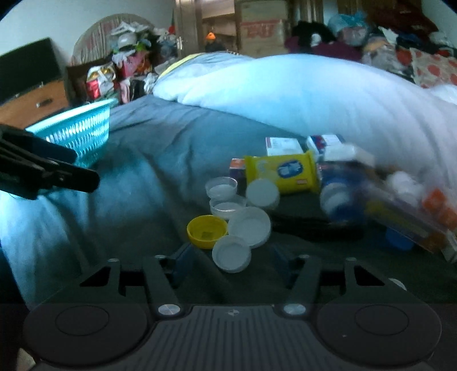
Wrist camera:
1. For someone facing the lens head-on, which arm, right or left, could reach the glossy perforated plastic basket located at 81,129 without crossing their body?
Right
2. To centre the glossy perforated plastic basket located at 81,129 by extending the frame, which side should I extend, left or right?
Left
